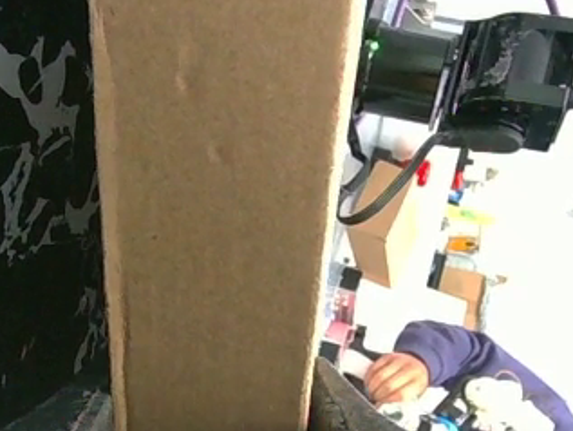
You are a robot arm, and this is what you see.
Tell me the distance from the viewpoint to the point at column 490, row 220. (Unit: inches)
116.8 in.
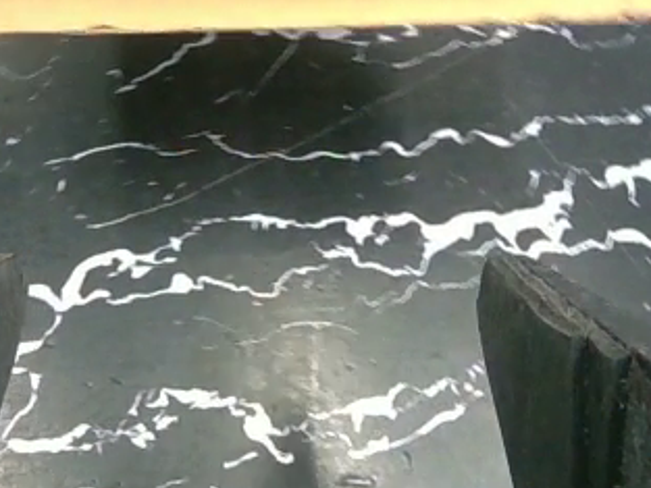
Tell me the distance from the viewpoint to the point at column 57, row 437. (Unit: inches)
10.7 in.
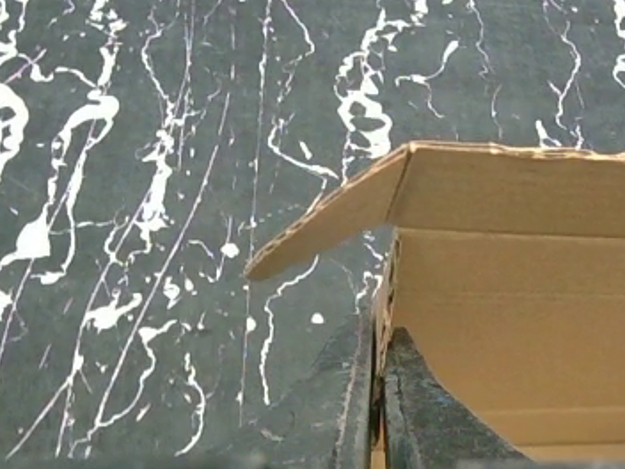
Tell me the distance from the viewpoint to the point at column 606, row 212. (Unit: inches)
5.1 in.
